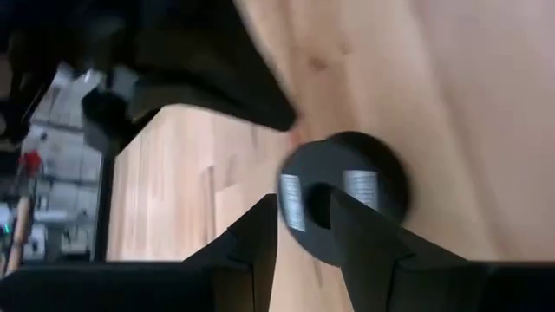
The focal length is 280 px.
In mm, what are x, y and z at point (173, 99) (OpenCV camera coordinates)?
(-50, -28, 131)

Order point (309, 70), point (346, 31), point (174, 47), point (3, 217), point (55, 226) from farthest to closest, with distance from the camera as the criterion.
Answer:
1. point (55, 226)
2. point (3, 217)
3. point (309, 70)
4. point (346, 31)
5. point (174, 47)

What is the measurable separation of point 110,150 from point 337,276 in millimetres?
159

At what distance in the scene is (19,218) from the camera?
190.6 centimetres

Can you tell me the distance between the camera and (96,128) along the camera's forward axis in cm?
15.4

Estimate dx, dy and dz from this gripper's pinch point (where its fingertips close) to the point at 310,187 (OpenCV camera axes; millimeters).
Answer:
(7, -3, 47)

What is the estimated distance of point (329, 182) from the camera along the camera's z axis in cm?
14.9

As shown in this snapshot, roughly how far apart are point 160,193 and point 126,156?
20.1 cm

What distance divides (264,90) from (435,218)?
0.358ft

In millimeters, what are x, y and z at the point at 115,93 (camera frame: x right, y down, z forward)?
(-78, -31, 132)

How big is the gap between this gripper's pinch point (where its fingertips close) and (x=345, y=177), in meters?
0.042

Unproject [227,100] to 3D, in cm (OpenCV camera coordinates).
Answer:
(-2.4, -2.7, 13.1)

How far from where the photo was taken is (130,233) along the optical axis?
17.65 inches

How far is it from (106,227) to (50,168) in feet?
10.165

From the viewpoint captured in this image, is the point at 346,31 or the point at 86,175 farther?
the point at 86,175

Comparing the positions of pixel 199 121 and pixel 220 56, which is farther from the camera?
pixel 199 121

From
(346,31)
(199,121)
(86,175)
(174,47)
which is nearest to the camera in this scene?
(174,47)

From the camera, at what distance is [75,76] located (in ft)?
0.415

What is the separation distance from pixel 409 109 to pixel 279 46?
14.6 centimetres

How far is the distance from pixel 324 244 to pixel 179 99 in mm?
105

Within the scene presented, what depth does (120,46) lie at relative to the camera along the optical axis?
0.370 ft

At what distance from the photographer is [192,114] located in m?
0.368

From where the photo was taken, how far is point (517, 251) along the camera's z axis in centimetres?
12.0

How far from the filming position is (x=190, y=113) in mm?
370

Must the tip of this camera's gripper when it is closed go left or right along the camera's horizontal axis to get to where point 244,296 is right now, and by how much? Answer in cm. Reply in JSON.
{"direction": "left", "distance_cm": 1.6}

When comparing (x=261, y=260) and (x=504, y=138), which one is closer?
(x=261, y=260)

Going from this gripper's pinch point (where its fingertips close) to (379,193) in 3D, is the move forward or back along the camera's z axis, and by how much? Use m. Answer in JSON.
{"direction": "forward", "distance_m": 0.025}
